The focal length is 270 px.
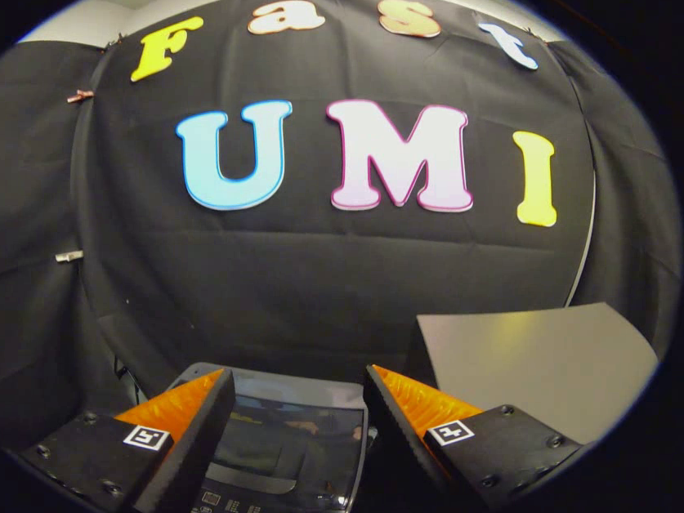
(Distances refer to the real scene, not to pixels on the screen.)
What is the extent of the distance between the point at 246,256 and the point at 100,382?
86.6cm

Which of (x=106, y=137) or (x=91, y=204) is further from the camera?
(x=91, y=204)

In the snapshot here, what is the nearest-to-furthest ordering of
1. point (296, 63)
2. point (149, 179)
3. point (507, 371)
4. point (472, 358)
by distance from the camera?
1. point (507, 371)
2. point (472, 358)
3. point (296, 63)
4. point (149, 179)

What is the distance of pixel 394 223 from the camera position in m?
0.621

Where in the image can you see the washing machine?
(284, 456)

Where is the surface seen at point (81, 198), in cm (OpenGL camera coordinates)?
(-86.6, 24.4, -55.9)

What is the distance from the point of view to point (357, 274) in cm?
65.4

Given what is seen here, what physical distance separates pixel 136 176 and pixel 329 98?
598 millimetres

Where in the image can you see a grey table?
(538, 358)

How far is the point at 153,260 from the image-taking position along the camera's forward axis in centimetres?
64.6

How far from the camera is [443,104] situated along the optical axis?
0.532m

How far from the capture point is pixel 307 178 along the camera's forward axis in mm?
596

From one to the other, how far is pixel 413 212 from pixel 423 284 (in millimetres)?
207

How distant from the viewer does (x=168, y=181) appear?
59.0 cm

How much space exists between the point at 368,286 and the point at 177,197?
57.4 cm

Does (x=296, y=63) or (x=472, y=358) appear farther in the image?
(x=296, y=63)

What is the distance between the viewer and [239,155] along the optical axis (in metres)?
0.578

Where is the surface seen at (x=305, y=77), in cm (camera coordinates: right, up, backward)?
(-6.8, 51.4, -52.0)

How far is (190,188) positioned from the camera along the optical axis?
59.8 centimetres
